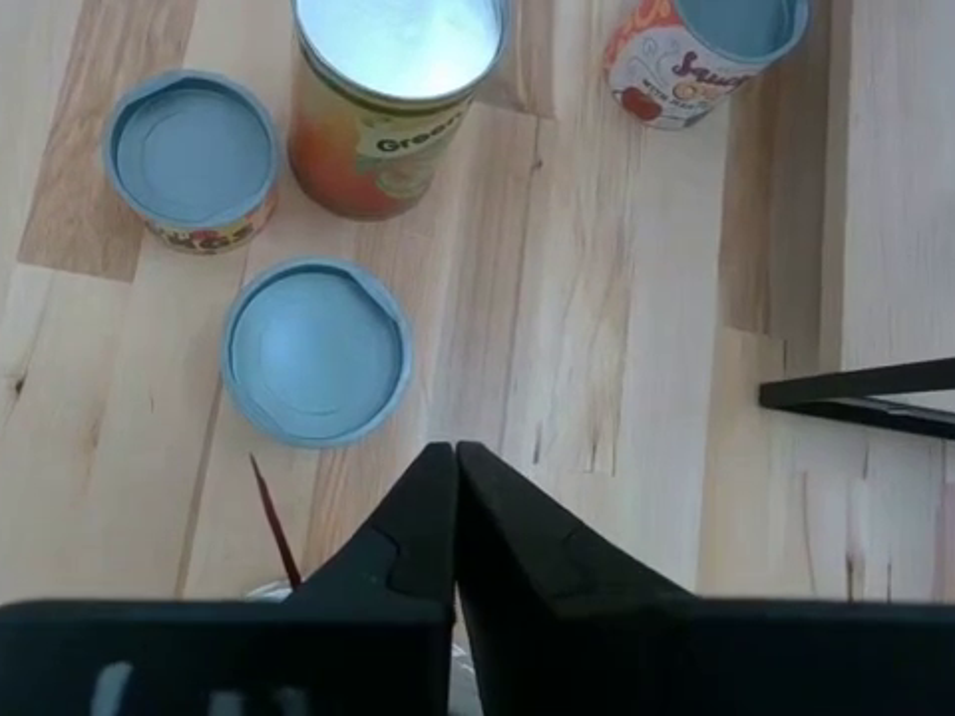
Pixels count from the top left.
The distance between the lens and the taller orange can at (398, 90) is 193 millimetres.
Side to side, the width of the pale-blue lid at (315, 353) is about 64 millimetres.
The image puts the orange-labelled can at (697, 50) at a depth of 268 millimetres.
